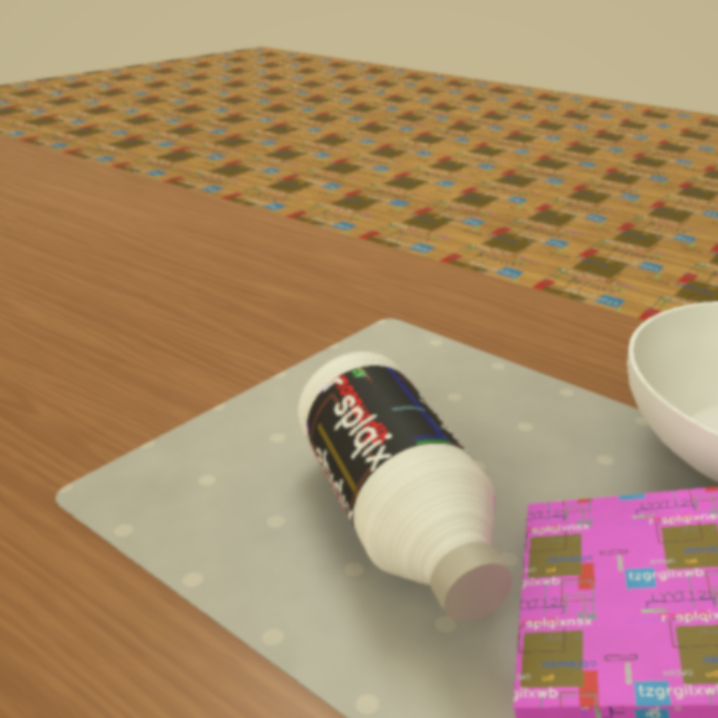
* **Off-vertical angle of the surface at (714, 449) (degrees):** 10 deg
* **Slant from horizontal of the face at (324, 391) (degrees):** 45 deg
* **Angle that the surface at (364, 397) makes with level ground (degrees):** 17 deg
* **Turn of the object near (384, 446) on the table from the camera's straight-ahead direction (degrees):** 19 deg
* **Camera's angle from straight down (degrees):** 61 deg
